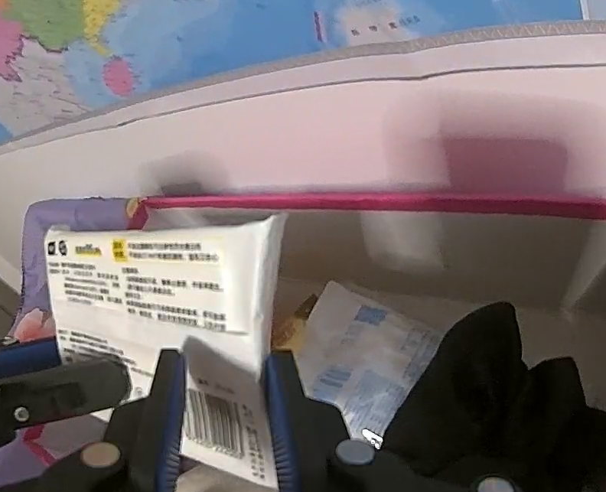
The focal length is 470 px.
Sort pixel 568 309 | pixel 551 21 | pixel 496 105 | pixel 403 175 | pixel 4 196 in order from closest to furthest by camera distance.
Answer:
pixel 551 21 → pixel 496 105 → pixel 568 309 → pixel 403 175 → pixel 4 196

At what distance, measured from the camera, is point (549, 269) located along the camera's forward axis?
0.192 meters

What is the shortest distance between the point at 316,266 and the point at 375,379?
106mm

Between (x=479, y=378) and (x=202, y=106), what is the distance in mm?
227

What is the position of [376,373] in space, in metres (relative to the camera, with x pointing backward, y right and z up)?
(-0.196, 0.033, -0.054)

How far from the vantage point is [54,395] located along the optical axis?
0.139 metres

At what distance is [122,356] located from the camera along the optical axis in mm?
153

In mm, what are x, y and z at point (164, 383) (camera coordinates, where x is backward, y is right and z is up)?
(-97, -30, -30)

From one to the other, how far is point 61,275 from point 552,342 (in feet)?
0.768

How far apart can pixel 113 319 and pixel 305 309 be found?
5.57 inches

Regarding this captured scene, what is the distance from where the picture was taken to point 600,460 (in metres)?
0.136

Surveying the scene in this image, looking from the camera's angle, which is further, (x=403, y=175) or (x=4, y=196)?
(x=4, y=196)

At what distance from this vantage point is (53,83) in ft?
1.055

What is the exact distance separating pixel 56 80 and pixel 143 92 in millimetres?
93

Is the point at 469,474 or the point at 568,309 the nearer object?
the point at 469,474

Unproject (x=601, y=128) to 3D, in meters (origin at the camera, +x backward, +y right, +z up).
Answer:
(-0.174, 0.135, 0.050)

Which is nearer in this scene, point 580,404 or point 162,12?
point 580,404

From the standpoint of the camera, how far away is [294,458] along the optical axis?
0.080 m

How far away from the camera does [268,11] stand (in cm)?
20.2

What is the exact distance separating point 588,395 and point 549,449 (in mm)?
85

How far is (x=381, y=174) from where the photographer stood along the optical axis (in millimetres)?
270

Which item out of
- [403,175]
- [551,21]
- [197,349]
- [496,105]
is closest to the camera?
[197,349]

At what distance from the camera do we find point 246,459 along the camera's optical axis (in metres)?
0.124
